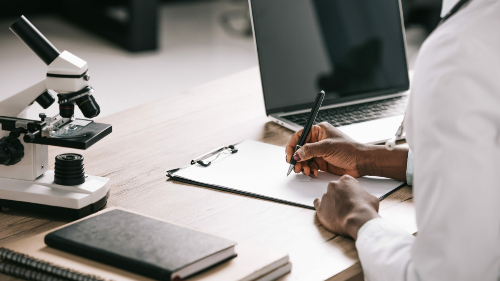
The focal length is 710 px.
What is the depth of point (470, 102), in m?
0.757
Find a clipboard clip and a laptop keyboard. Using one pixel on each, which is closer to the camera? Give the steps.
Clipboard clip: pixel (213, 153), depth ≈ 109.4 cm
Laptop keyboard: pixel (356, 112), depth ≈ 125.9 cm
Depths: 109.4 < 125.9
Closer to the camera: clipboard clip
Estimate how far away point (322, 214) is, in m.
0.915
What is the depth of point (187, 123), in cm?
123.7
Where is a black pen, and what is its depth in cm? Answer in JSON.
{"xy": [307, 127], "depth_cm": 105.7}
